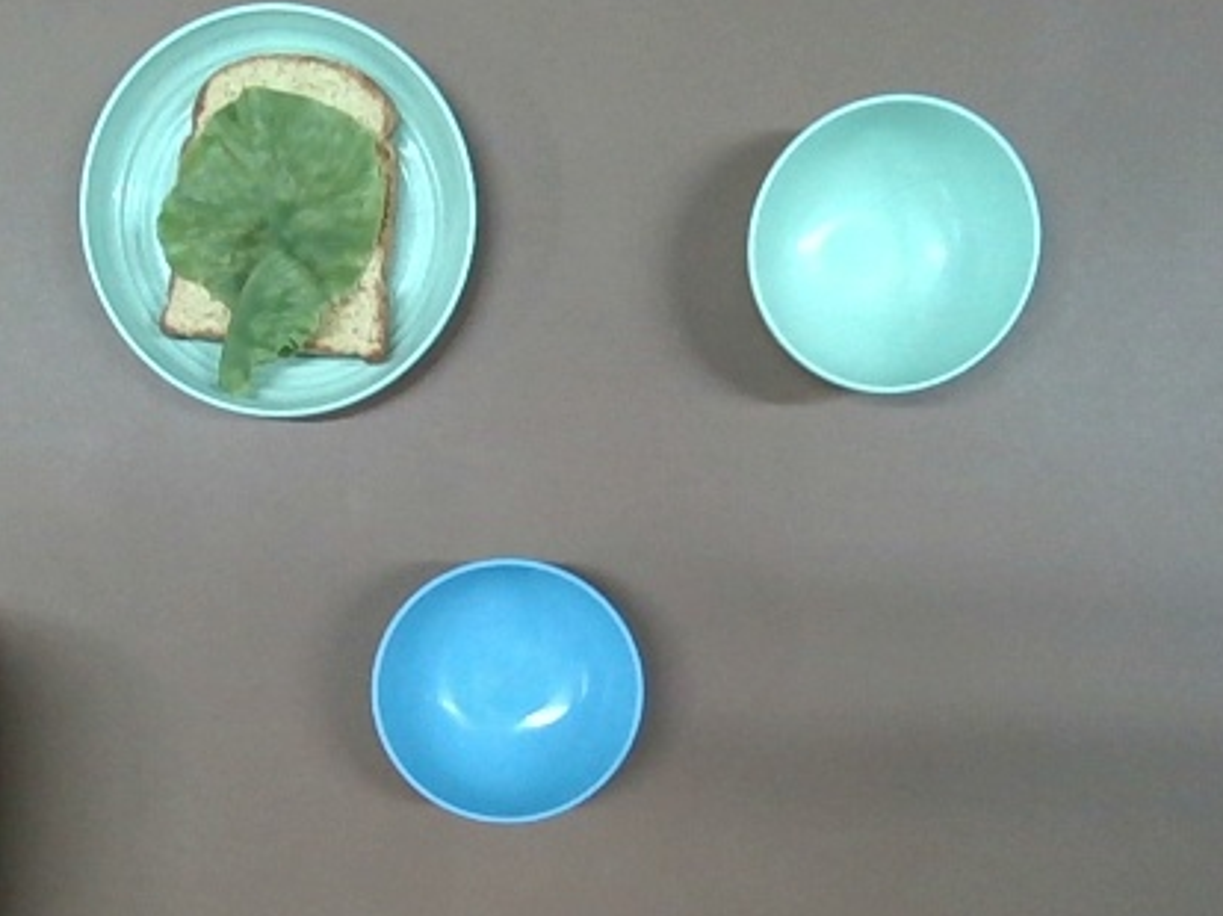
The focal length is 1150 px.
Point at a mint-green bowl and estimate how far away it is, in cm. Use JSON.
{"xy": [896, 231], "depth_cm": 57.1}
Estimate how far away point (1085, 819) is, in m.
0.621
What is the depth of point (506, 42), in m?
0.576
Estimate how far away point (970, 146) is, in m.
0.532
